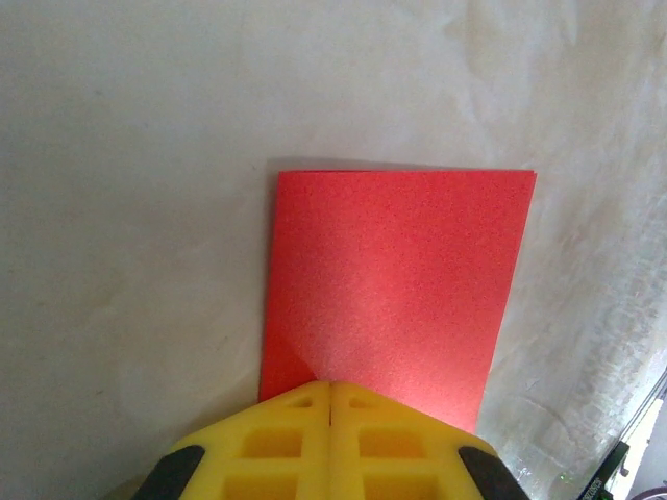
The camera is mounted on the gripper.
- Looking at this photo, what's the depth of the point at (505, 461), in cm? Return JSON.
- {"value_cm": 20.0}
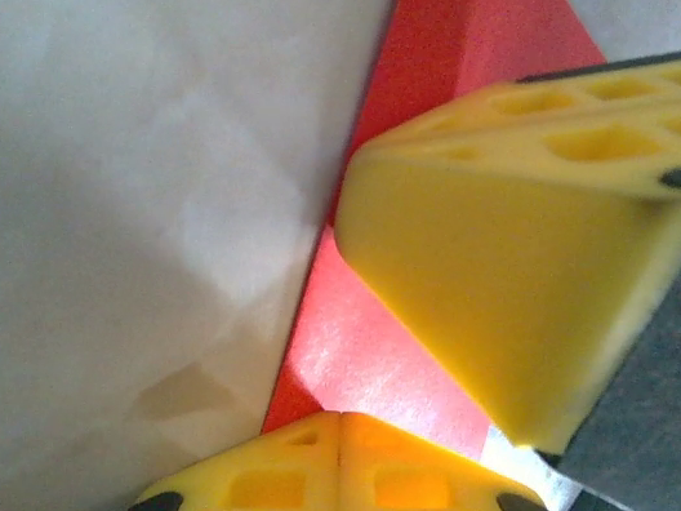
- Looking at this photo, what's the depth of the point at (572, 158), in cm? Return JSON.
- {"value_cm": 6.2}
